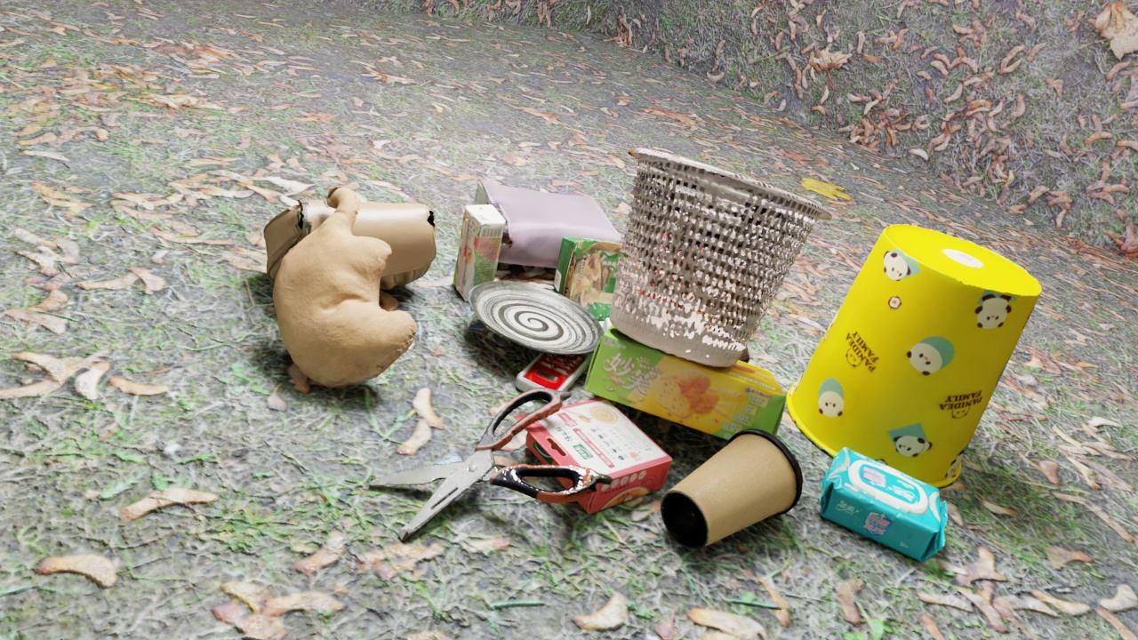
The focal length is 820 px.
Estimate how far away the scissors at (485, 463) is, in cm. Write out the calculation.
Edges: (370, 486), (555, 391)
Real span parallel to the image plane ≈ 19.4 cm
Apparent span = sqrt((555 - 370)^2 + (486 - 391)^2) = 208 px
Distance from the camera = focal length * real span / apparent span = 820 * 19.4 / 208 = 76.5 cm
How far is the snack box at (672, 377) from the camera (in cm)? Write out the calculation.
Edges: (592, 358), (781, 414)
Real span parallel to the image plane ≈ 22.7 cm
Apparent span = sqrt((781 - 592)^2 + (414 - 358)^2) = 197 px
Distance from the camera = focal length * real span / apparent span = 820 * 22.7 / 197 = 94.5 cm
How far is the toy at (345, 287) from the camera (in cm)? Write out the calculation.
Edges: (330, 190), (389, 367)
Real span parallel to the image plane ≈ 19.8 cm
Apparent span = sqrt((389 - 330)^2 + (367 - 190)^2) = 187 px
Distance from the camera = focal length * real span / apparent span = 820 * 19.8 / 187 = 86.8 cm
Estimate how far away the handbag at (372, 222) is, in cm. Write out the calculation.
Edges: (265, 242), (436, 246)
Real span parallel to the image plane ≈ 21.0 cm
Apparent span = sqrt((436 - 265)^2 + (246 - 242)^2) = 171 px
Distance from the camera = focal length * real span / apparent span = 820 * 21.0 / 171 = 100.7 cm
